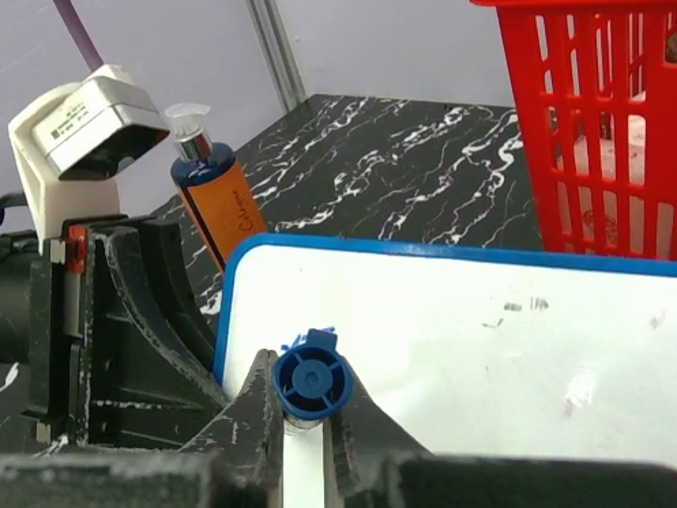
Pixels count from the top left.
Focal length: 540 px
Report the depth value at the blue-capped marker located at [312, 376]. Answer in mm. 95 millimetres
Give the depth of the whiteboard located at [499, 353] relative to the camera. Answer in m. 0.208 metres
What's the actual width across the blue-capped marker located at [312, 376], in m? 0.014 metres
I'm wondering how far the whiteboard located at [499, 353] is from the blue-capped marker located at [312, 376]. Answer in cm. 13.5 centimetres
